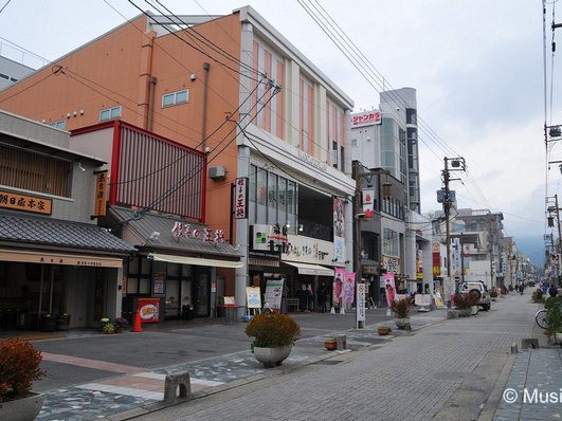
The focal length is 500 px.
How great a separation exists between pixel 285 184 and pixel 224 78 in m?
7.32

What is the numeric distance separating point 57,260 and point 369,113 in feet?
174

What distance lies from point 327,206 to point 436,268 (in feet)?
108

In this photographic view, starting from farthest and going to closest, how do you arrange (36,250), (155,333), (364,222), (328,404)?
(364,222) → (155,333) → (36,250) → (328,404)

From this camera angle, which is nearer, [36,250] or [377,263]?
[36,250]

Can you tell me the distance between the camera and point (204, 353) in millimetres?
13761

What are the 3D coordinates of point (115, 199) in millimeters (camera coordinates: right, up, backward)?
(-6652, 448, -20388)

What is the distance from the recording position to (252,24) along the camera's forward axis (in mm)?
26650

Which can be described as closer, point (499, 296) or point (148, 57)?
point (148, 57)

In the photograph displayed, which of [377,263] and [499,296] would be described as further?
[499,296]

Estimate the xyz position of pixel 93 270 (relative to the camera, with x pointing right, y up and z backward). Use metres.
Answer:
(-7.11, -2.27, -19.23)

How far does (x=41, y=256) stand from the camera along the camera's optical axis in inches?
594

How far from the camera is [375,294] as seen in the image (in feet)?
147

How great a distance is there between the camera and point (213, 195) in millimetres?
26053

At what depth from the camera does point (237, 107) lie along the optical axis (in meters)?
26.0

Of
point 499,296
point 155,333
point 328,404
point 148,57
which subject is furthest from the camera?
point 499,296

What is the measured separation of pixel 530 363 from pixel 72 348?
38.0ft

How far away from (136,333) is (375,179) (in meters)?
34.0

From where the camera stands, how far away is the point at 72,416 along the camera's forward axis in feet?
23.8

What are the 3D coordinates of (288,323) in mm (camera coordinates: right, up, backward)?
(178, -2668, -11874)

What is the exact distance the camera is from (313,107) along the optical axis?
1341 inches

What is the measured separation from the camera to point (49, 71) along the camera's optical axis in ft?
115

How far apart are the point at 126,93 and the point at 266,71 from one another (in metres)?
8.78
